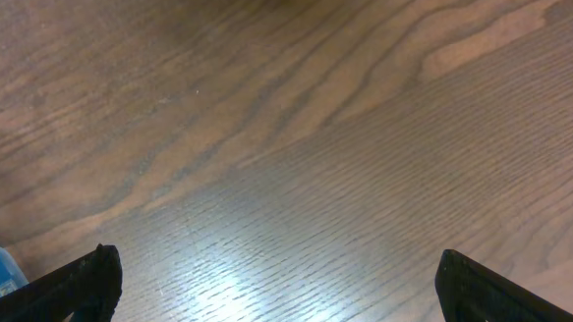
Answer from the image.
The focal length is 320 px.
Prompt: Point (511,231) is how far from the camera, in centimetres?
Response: The camera is 25.2 cm from point (511,231).

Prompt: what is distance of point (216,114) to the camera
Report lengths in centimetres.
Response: I'd estimate 22.1 cm.

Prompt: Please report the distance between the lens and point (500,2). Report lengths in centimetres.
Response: Estimated at 22.6 cm.

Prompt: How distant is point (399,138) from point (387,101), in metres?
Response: About 0.029 m, straight-line.

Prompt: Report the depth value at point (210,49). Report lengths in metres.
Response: It's 0.215 m away.

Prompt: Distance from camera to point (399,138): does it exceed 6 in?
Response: yes

